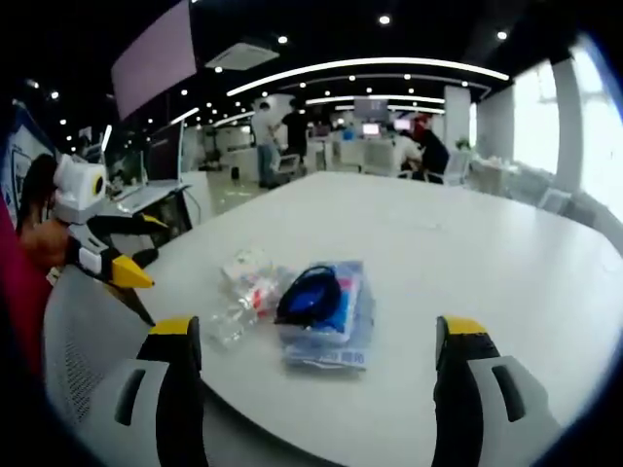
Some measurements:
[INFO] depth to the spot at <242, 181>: 451.5 cm
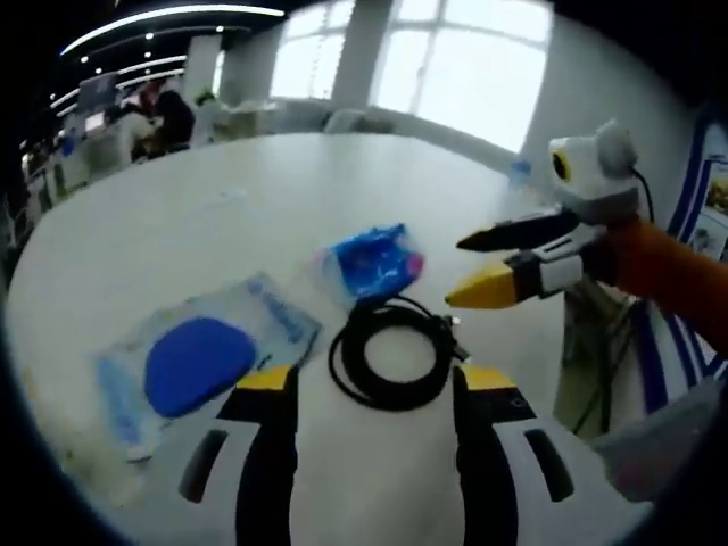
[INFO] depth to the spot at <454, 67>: 163.1 cm
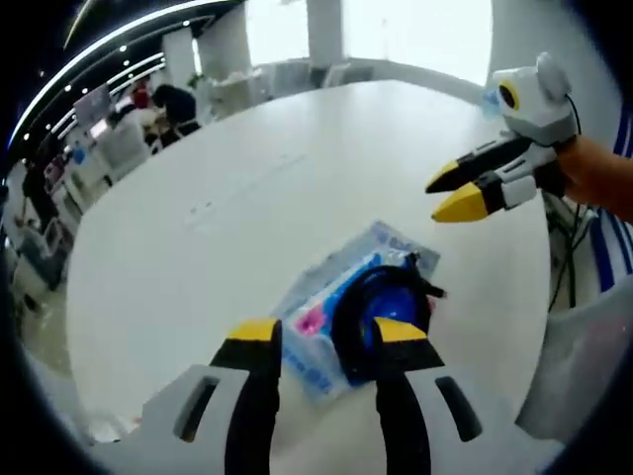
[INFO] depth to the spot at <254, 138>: 55.1 cm
